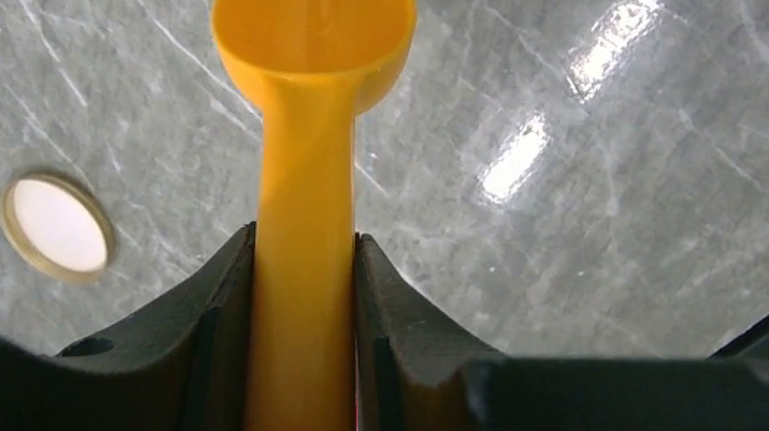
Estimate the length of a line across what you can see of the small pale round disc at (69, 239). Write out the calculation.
Real size ≈ 8.4 cm
Edge pixels: (12, 182), (101, 270)
Size in pixels = √((101 - 12)² + (270 - 182)²) = 125 px
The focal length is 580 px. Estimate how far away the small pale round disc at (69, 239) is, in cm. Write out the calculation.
Distance from the camera = focal length · real size / size in pixels = 580 · 8.4 / 125 = 39.0 cm
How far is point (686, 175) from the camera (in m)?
0.254
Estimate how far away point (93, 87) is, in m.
0.330
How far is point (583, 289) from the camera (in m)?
0.299
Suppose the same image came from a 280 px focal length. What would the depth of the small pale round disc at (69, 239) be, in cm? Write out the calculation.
Distance from the camera = focal length · real size / size in pixels = 280 · 8.4 / 125 = 18.8 cm
